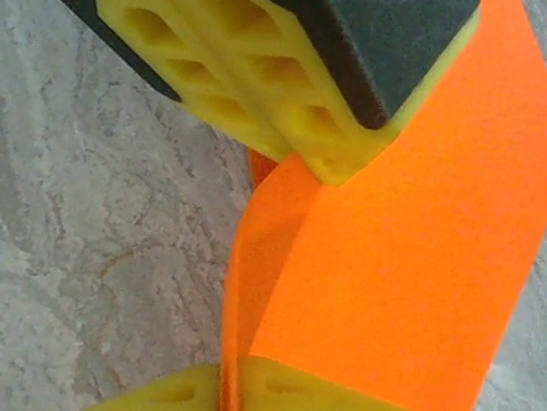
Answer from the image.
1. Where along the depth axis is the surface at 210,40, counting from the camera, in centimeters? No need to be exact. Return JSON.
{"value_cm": 8}
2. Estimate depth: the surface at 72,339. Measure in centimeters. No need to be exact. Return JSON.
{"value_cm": 13}
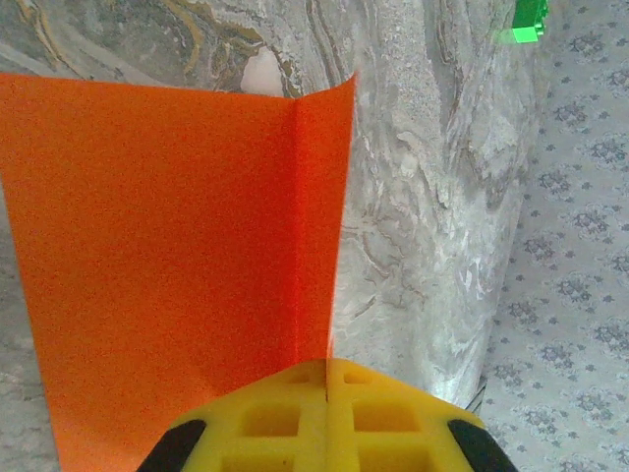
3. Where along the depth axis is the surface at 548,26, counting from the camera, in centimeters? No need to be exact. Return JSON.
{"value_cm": 50}
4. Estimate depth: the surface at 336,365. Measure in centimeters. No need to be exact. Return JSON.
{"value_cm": 8}
